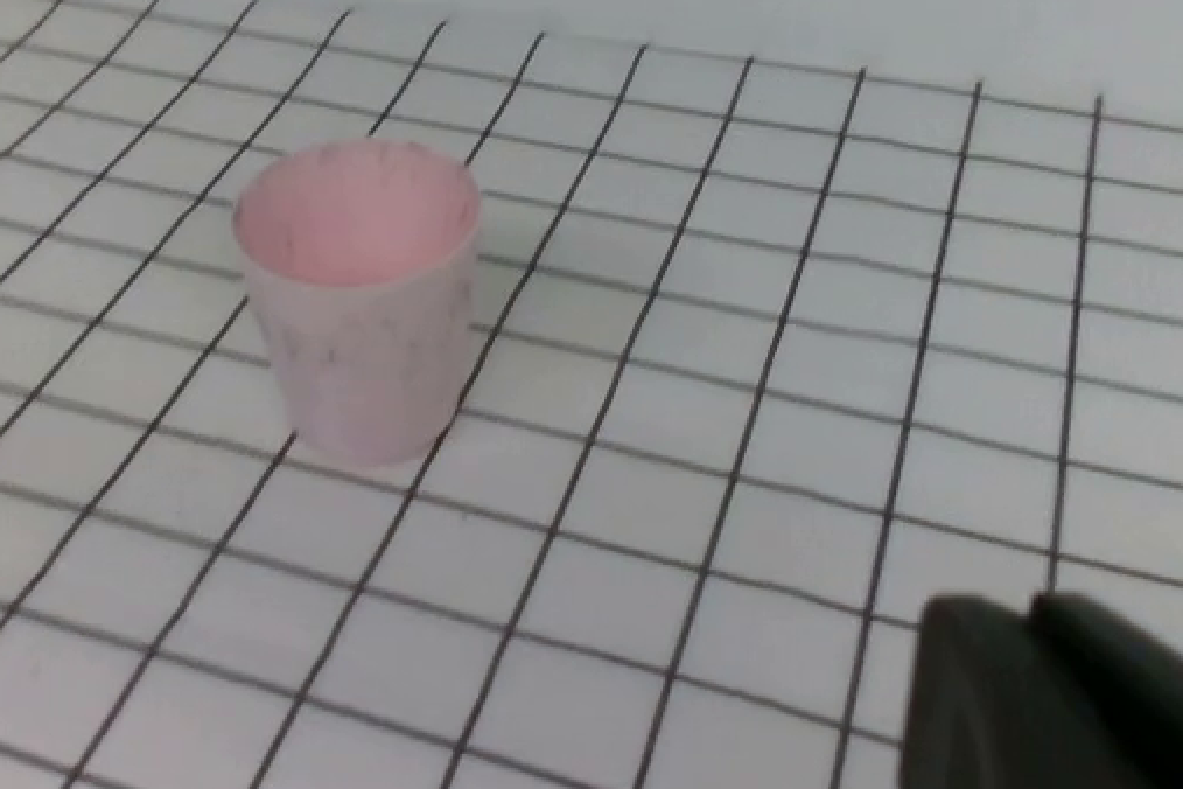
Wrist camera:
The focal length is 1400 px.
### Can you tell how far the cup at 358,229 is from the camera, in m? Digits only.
0.479

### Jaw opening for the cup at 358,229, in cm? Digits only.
6.9

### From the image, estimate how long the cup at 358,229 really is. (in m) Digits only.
0.109

